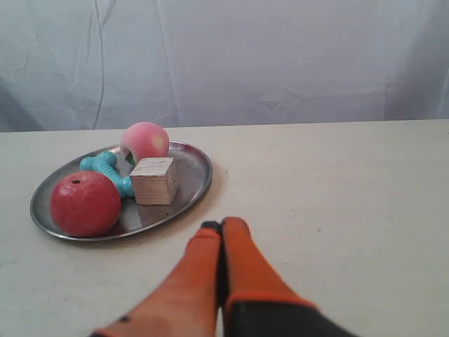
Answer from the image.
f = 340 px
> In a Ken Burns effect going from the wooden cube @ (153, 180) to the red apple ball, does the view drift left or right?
Left
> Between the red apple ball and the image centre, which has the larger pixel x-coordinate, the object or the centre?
The centre
